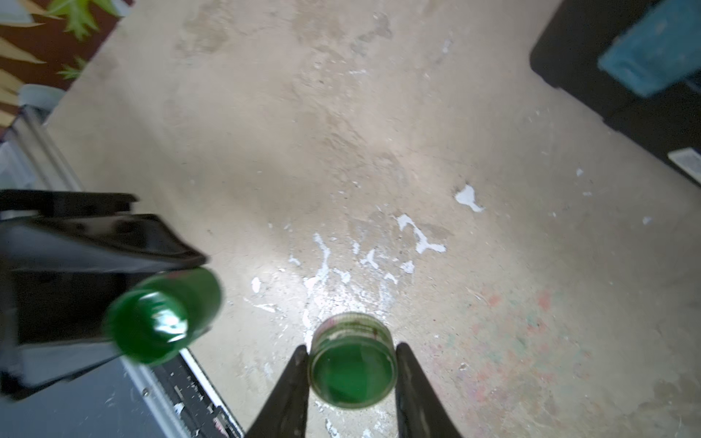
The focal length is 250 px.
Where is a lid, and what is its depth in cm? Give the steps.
Position in the image: (352, 369)
Opposite edges: (309, 362), (396, 358)
Size in the image = √((396 - 309)² + (362 - 358)²) = 87 px
Actual size ≈ 3.0 cm
Depth = focal length · actual size / size in the image = 250 · 3.0 / 87 = 8.6 cm
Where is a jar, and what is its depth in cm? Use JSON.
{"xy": [163, 315], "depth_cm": 9.9}
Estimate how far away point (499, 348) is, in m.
0.26
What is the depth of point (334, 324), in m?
0.09
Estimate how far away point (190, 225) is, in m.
0.34
